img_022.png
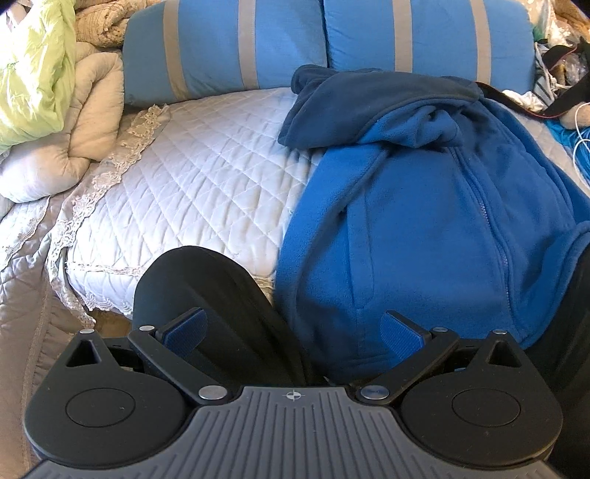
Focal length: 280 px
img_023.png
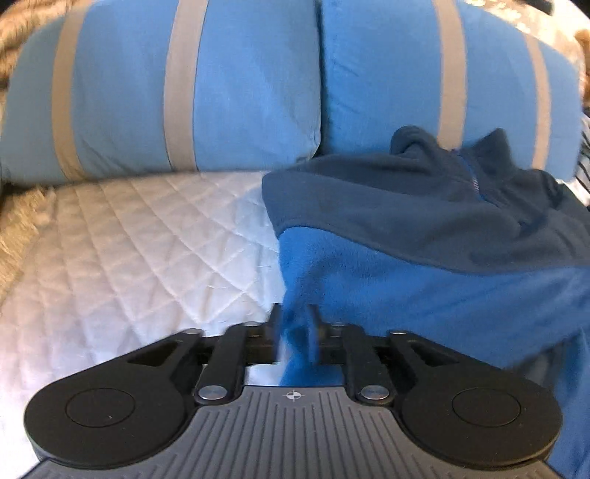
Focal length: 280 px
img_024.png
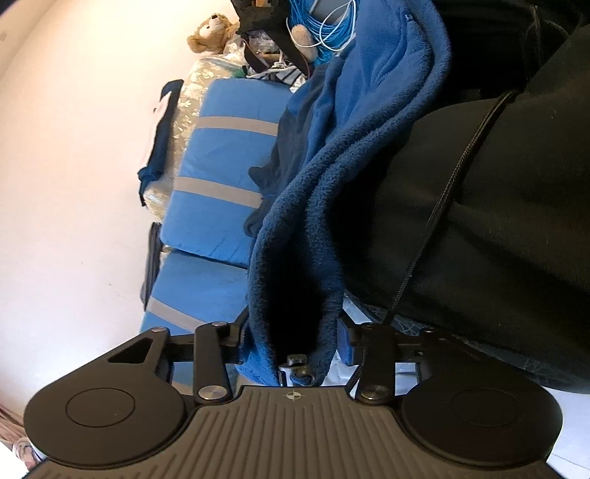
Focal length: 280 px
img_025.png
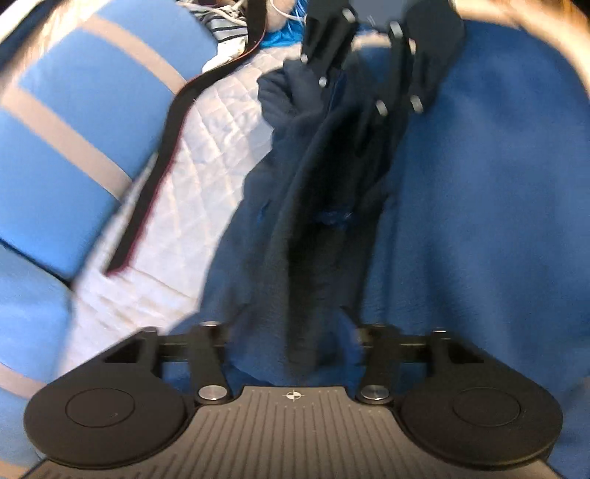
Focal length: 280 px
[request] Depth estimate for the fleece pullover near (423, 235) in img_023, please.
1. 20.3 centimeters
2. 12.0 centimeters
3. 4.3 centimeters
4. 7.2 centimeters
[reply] 1. 20.3 centimeters
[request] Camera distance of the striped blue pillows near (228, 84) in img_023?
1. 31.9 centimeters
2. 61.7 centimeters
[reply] 1. 31.9 centimeters
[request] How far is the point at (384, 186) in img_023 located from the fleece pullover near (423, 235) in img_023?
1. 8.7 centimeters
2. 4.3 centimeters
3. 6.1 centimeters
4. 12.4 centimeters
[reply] 1. 8.7 centimeters
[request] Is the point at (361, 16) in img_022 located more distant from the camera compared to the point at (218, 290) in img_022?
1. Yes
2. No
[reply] 1. Yes
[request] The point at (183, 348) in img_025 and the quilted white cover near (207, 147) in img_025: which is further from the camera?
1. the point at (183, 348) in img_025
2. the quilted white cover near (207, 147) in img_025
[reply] 2. the quilted white cover near (207, 147) in img_025
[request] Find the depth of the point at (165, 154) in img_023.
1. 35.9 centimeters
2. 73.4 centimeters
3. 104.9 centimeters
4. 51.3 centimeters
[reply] 1. 35.9 centimeters
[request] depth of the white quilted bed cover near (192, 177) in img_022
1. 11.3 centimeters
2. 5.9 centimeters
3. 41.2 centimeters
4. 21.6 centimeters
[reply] 3. 41.2 centimeters
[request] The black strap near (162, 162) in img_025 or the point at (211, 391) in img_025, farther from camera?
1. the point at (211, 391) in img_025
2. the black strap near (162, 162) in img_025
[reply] 2. the black strap near (162, 162) in img_025
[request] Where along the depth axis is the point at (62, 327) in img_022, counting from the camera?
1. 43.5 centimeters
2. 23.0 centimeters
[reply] 1. 43.5 centimeters
